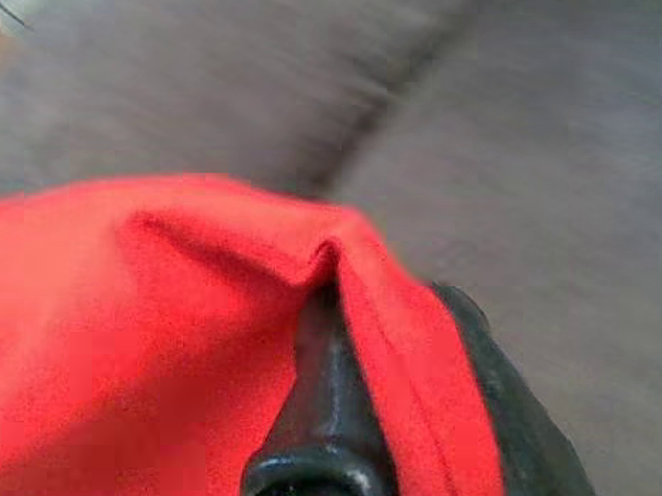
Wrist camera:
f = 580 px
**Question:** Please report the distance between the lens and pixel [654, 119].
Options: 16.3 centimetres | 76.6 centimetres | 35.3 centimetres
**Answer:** 35.3 centimetres

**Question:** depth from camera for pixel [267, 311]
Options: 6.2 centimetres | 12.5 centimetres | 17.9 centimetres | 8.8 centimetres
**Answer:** 8.8 centimetres

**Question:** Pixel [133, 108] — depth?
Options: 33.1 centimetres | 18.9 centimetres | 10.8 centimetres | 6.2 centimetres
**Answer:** 33.1 centimetres

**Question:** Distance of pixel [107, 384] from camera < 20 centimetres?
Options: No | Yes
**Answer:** Yes

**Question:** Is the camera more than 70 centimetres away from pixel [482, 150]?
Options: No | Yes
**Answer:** No

